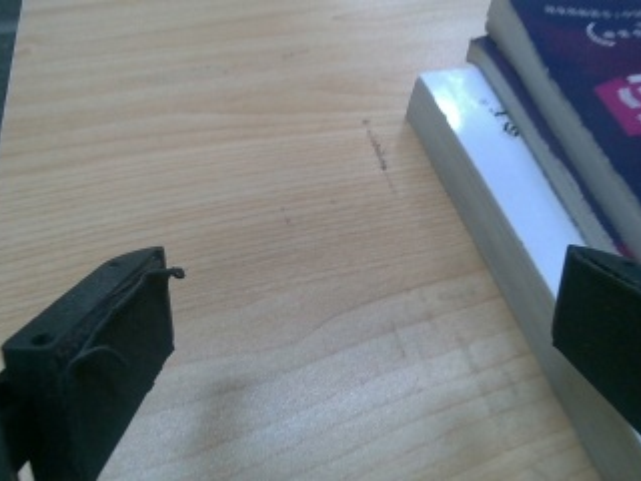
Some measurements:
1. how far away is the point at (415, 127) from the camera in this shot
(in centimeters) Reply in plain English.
Roughly 18.3 centimeters from the viewpoint.
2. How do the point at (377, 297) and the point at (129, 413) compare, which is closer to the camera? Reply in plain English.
The point at (129, 413) is closer.
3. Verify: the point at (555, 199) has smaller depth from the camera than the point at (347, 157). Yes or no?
yes
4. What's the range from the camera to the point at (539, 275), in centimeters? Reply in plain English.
The depth is 12.5 centimeters.
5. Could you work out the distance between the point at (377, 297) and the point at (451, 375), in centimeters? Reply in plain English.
That's roughly 3.3 centimeters.
